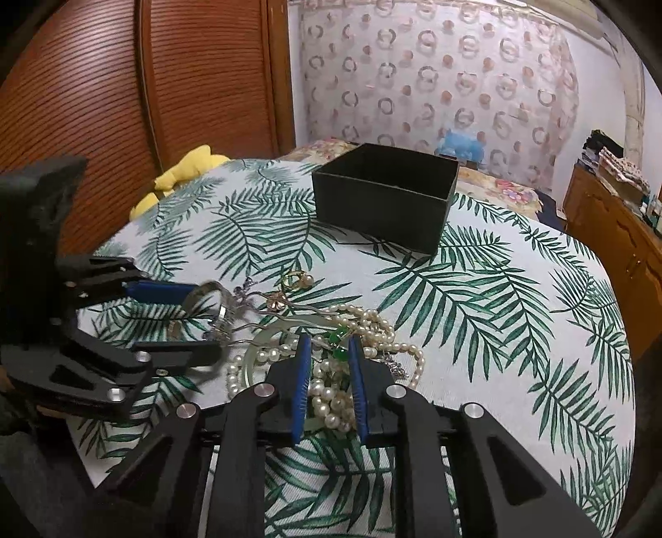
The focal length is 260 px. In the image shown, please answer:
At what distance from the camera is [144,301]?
153 mm

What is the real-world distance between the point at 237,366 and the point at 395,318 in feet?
0.367

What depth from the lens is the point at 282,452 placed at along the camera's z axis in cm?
11.3

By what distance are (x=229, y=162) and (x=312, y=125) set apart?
201.3cm

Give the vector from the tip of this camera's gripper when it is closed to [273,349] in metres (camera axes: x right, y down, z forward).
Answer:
(-0.036, 0.008, 0.025)

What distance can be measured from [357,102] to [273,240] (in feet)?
6.885

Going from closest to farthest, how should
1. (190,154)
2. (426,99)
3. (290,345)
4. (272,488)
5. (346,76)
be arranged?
(272,488) → (290,345) → (190,154) → (426,99) → (346,76)

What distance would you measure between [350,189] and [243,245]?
4.66 inches

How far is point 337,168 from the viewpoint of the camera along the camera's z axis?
0.864ft

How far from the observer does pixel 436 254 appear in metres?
0.219

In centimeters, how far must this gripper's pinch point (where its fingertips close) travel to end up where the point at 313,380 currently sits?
2.4

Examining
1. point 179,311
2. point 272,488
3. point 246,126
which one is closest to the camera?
point 272,488

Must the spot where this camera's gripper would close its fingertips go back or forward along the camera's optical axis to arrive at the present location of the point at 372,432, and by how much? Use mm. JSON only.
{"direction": "back", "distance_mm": 64}

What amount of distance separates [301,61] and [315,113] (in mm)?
560

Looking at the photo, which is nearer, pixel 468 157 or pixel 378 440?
pixel 378 440

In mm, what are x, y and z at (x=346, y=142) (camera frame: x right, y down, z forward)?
(102, -832, 1402)

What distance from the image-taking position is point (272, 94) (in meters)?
1.113

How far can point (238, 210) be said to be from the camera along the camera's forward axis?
0.980 ft

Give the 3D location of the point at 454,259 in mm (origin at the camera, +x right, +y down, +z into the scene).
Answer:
(114, -18, 215)

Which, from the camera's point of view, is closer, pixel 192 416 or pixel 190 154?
pixel 192 416

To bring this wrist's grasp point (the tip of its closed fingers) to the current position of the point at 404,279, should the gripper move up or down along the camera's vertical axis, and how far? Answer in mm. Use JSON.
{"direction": "up", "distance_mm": 36}

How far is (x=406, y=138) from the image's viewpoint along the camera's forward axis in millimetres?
1789

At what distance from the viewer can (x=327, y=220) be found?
258 millimetres

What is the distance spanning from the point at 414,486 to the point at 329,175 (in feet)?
0.746

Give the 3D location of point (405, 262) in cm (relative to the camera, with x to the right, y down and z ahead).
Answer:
(6.6, -1.4, 21.4)

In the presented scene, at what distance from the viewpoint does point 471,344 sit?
0.152 metres

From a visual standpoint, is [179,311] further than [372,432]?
Yes
